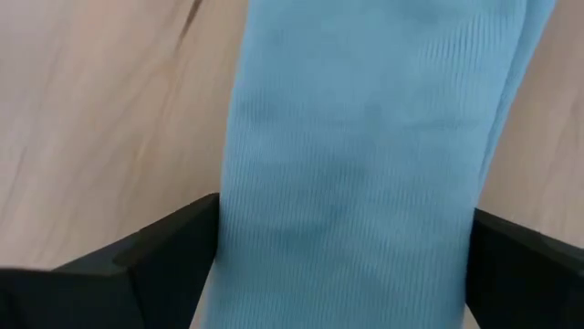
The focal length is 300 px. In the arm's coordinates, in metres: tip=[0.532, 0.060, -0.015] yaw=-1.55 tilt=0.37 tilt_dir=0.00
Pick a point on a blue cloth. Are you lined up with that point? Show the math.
Blue cloth: at (365, 164)
Spot straight below the gripper: (321, 215)
Error right in the picture ≈ 0.012 m
Error up in the picture ≈ 0.019 m
Picture right, in the arm's axes = (cos(yaw), sin(yaw)) = (cos(-1.55), sin(-1.55)) = (0.021, -1.000)
Picture up, in the arm's axes = (-sin(yaw), cos(yaw)) = (1.000, 0.021)
Move = error right × picture right + error up × picture up = 0.012 × (0.021, -1.000) + 0.019 × (1.000, 0.021) = (0.019, -0.012) m
Target = tip + move = (0.532, 0.060) + (0.019, -0.012) = (0.551, 0.048) m
Length of the move = √(0.019² + (-0.012)²) = 0.022 m
Lined up (within 0.02 m)? 0.022 ≥ 0.02, so no
